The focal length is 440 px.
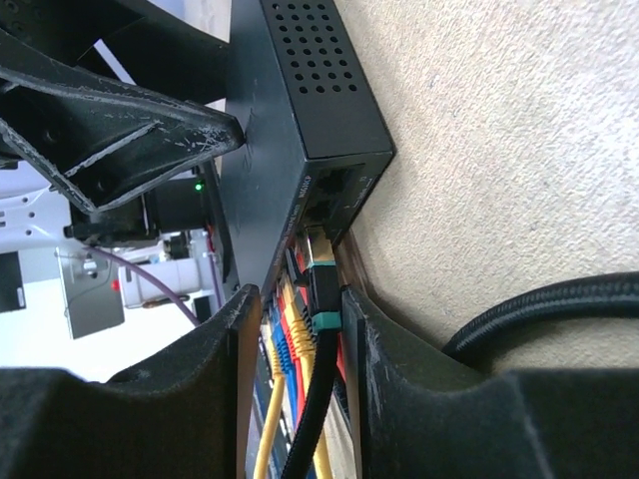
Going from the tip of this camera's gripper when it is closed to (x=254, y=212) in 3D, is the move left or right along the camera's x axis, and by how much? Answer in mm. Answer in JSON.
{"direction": "left", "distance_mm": 20}

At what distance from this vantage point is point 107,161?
199 millimetres

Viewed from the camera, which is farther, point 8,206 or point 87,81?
point 8,206

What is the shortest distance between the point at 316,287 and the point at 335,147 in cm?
4.7

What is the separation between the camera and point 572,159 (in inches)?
2.75

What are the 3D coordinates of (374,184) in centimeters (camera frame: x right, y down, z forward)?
(1.7, -1.7, 13.3)

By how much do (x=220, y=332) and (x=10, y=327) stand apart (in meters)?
3.189

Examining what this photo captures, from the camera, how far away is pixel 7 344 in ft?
8.441

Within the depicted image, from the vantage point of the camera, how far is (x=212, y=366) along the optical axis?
0.077 m

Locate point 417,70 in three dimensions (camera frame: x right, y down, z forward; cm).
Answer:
(2.4, -4.1, 10.5)

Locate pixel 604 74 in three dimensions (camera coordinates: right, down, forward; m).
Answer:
(0.041, -0.024, 0.063)

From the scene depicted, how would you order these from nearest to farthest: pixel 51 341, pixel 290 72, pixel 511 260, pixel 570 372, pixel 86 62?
pixel 570 372, pixel 511 260, pixel 290 72, pixel 86 62, pixel 51 341

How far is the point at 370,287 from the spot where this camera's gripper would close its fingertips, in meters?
0.027

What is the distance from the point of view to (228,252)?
0.451 m

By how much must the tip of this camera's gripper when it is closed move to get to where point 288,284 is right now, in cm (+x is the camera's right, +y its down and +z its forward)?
(-0.6, -1.0, 2.8)

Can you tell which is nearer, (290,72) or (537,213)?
(537,213)

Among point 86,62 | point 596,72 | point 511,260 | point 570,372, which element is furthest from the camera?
point 86,62

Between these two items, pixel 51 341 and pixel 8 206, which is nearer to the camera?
pixel 8 206

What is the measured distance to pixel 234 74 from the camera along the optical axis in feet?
0.606

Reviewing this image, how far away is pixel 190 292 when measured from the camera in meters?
0.922

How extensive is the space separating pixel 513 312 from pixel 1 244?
0.500 metres

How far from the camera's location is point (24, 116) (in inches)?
6.88

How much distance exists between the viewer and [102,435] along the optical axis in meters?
0.039

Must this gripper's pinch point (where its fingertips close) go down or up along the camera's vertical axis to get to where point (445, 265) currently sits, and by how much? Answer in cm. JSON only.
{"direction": "up", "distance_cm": 2.2}

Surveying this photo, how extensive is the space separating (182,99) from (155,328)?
278.6 cm

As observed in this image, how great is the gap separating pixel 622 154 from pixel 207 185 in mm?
465

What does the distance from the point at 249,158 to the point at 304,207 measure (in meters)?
0.057
